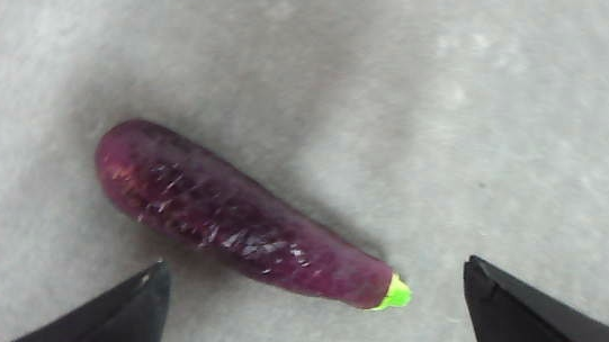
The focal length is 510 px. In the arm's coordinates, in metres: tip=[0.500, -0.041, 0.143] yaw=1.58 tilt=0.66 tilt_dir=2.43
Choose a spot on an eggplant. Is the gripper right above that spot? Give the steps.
Eggplant: at (167, 181)
Spot straight below the gripper: (215, 260)
Offset right in the image ≈ -0.023 m
Offset up in the image ≈ 0.032 m
Image right, in the arm's axes = (cos(yaw), sin(yaw)) = (cos(1.58), sin(1.58)) = (-0.009, 1.000)
Image up, in the arm's axes = (-sin(yaw), cos(yaw)) = (-1.000, -0.009)
Move = offset right × image right + offset up × image up = -0.023 × (-0.009, 1.000) + 0.032 × (-1.000, -0.009) = (-0.032, -0.023) m
Goal = tip + move = (0.500, -0.041) + (-0.032, -0.023) = (0.468, -0.064) m
Length of the move = √((-0.032)² + (-0.023)²) = 0.039 m
Lined up (within 0.02 m)? 0.039 ≥ 0.02, so no
